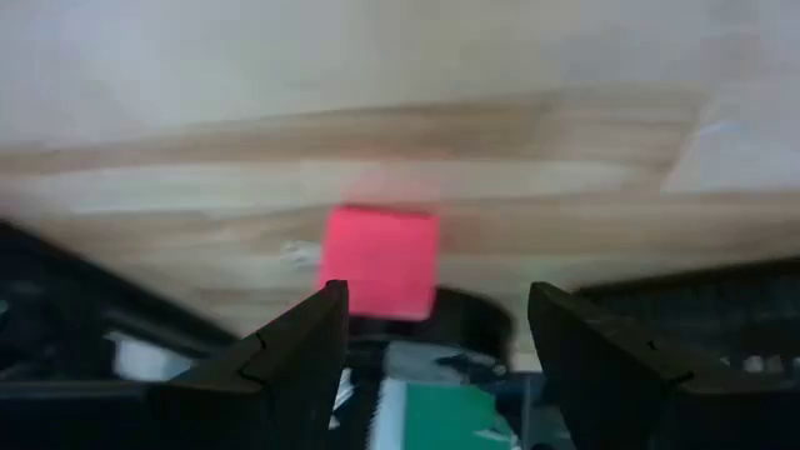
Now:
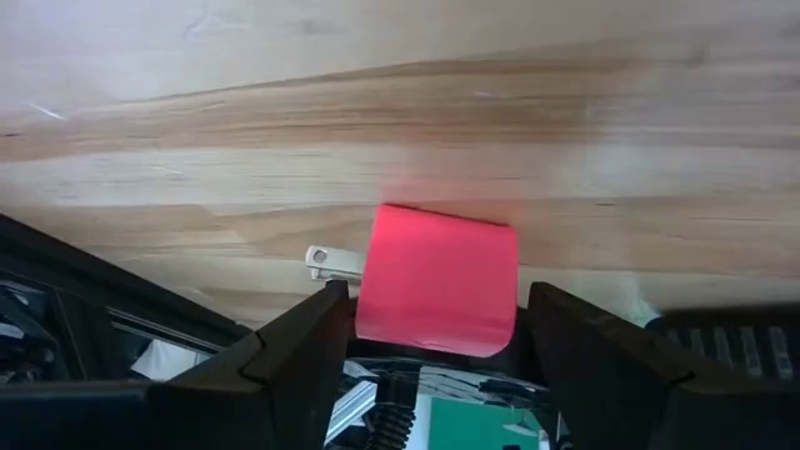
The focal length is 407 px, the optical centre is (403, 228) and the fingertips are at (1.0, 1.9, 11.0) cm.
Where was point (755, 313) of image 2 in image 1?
[636, 285]
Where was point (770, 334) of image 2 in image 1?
[642, 300]
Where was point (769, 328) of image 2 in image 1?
[641, 295]
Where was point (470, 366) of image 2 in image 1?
[421, 340]
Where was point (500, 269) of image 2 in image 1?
[425, 252]
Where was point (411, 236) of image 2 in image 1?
[359, 229]
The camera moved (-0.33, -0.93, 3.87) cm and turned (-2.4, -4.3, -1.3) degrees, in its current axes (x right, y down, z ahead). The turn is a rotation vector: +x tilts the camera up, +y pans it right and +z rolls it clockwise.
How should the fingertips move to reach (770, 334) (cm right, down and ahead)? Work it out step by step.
Match in image 1: (642, 300)
Lens distortion: small
With the camera's turn undone = (642, 300) rotated by (2.4, 4.3, 1.3) degrees = (682, 292)
Disparity in x = 682 - 770 = -88 px
Pixels from centre = 682 - 403 = 279 px
Depth = (focal length * move right - pixels from centre * move ahead) / disparity = (407 * (-0.33) - 279 * 3.87) / (-88) = (-134.31 - 1079.73) / (-88) = -1214.04 / (-88) = 13.8 cm
Right of the camera ~ 12.6 cm
Down from the camera ~ 3.6 cm
Offset = (right, down, depth) - fingertips = (12.6, 3.6, 13.8) - (1.0, 1.9, 11.0) = (11.6, 1.7, 2.8) cm
Is that point where the fingertips would close? no
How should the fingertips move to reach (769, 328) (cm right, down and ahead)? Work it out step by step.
Match in image 1: (641, 295)
Lens distortion: small
With the camera's turn undone = (641, 295) rotated by (2.4, 4.3, 1.3) degrees = (681, 286)
Disparity in x = 681 - 769 = -88 px
Pixels from centre = 681 - 403 = 278 px
Depth = (focal length * move right - pixels from centre * move ahead) / disparity = (407 * (-0.33) - 278 * 3.87) / (-88) = (-134.31 - 1075.86) / (-88) = -1210.17 / (-88) = 13.8 cm
Right of the camera ~ 12.6 cm
Down from the camera ~ 3.4 cm
Offset = (right, down, depth) - fingertips = (12.6, 3.4, 13.8) - (1.0, 1.9, 11.0) = (11.6, 1.5, 2.8) cm
Is that point where the fingertips would close? no
